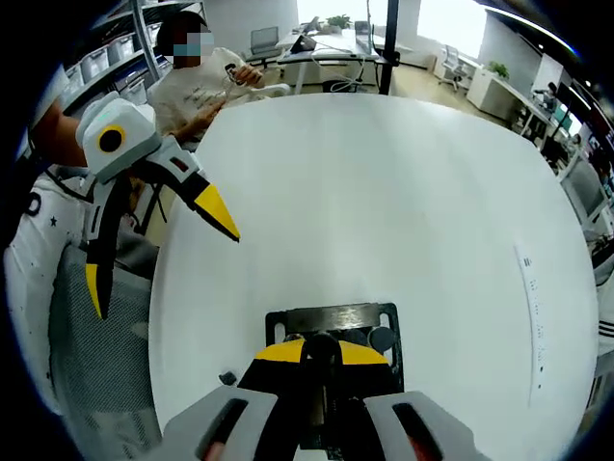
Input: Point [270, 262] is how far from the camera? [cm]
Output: The camera is 23.4 cm from point [270, 262].
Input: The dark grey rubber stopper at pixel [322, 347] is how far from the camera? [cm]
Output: The camera is 10.5 cm from the dark grey rubber stopper at pixel [322, 347].
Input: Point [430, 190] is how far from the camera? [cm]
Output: The camera is 27.2 cm from point [430, 190].
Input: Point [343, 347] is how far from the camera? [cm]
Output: The camera is 9.4 cm from point [343, 347].
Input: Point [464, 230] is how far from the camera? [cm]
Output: The camera is 23.4 cm from point [464, 230].
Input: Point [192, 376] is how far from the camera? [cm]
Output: The camera is 16.8 cm from point [192, 376].
